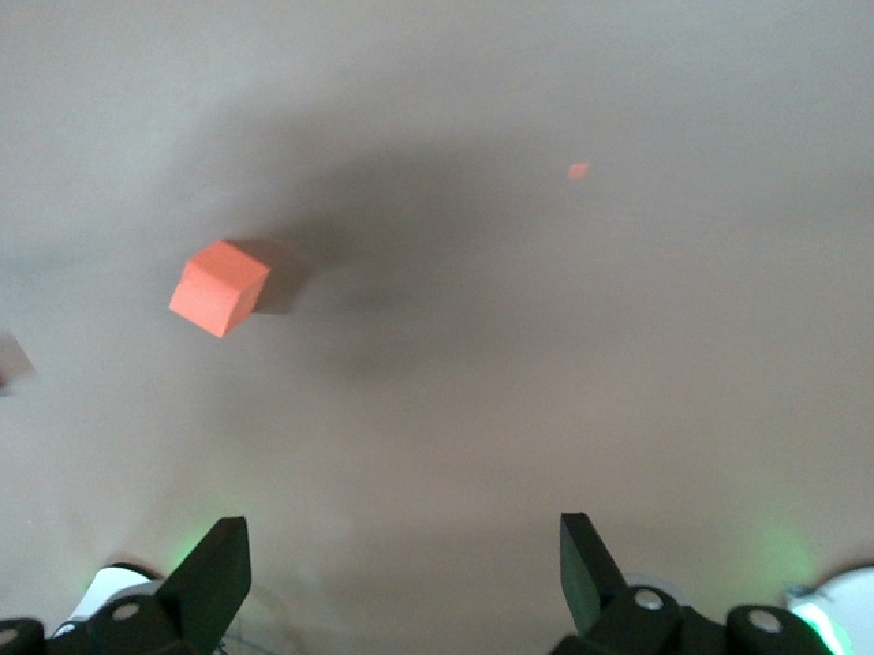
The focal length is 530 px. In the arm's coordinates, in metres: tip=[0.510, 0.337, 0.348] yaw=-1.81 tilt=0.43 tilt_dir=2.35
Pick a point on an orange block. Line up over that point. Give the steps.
Orange block: pixel (223, 280)
Spot straight below the gripper: (516, 217)
Gap right in the picture ≈ -0.267 m
Gap up in the picture ≈ -0.057 m
Picture right, in the arm's axes = (cos(yaw), sin(yaw)) = (cos(-1.81), sin(-1.81)) = (-0.237, -0.972)
Picture up, in the arm's axes = (-sin(yaw), cos(yaw)) = (0.972, -0.237)
Move = gap right × picture right + gap up × picture up = -0.267 × (-0.237, -0.972) + (-0.057) × (0.972, -0.237) = (0.008, 0.273) m
Target = tip + move = (0.510, 0.337) + (0.008, 0.273) = (0.518, 0.610) m
Distance to move = √(0.008² + 0.273²) = 0.273 m
Lined up before moving (within 0.02 m)? 0.273 ≥ 0.02, so no
